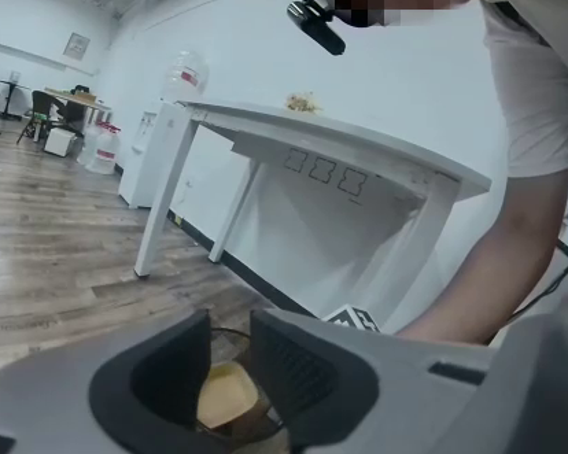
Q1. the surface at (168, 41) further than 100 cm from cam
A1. yes

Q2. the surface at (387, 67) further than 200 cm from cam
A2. no

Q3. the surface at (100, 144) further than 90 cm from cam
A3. yes

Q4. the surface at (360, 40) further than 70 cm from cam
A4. yes

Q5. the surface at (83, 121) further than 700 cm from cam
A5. no

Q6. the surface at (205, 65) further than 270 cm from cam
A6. no

